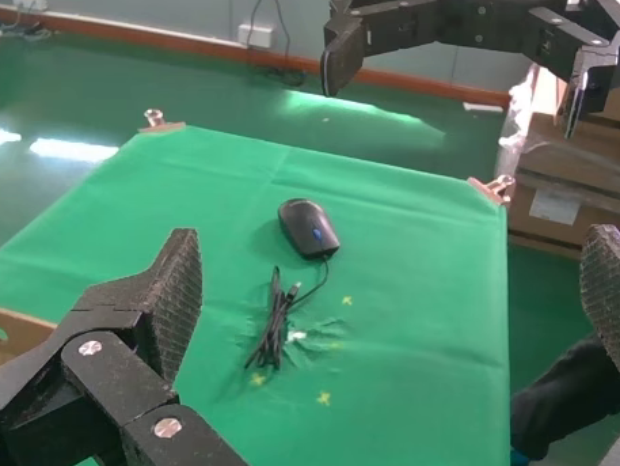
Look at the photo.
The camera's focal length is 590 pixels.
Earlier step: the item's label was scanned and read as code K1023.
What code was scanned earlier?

Code K1023

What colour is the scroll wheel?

The scroll wheel is blue.

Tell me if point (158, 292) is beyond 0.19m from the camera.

no

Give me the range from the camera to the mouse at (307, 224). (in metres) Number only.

0.75

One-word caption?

Mouse

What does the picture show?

A wired computer mouse lies on a green cloth clipped to a table, with black robot grippers around it.

